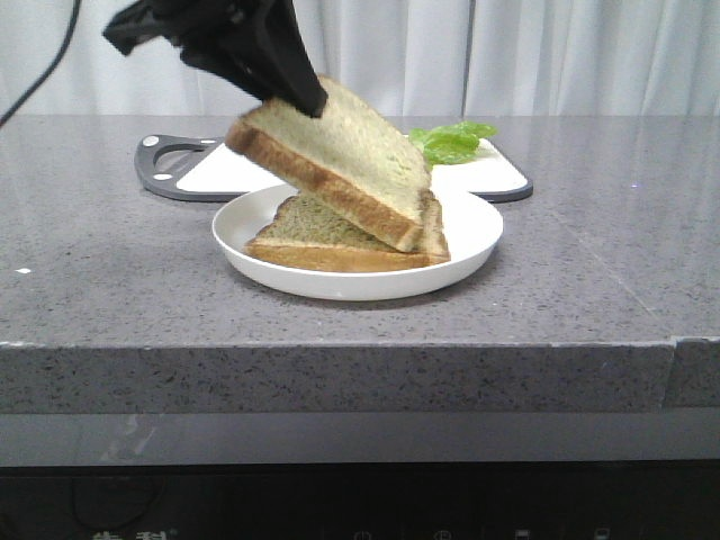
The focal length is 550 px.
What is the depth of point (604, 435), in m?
0.307
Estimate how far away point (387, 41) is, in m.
0.821
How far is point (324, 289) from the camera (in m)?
0.282
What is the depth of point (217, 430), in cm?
30.1
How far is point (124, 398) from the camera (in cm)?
26.9
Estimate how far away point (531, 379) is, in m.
0.267
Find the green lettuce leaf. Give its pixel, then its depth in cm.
(450, 142), 54.6 cm
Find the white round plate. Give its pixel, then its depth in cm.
(473, 227), 37.9 cm
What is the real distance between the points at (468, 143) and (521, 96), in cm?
37.1
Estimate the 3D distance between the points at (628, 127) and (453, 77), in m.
0.293
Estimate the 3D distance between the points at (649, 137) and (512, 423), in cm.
71.9
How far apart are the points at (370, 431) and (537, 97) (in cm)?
70.3
